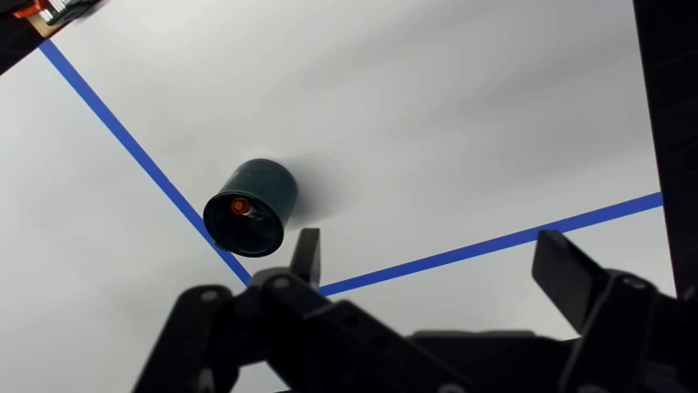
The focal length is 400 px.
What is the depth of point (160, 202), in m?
0.630
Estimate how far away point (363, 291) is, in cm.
67.6
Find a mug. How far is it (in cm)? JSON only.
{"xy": [266, 183], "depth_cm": 50.7}
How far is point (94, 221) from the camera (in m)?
0.675
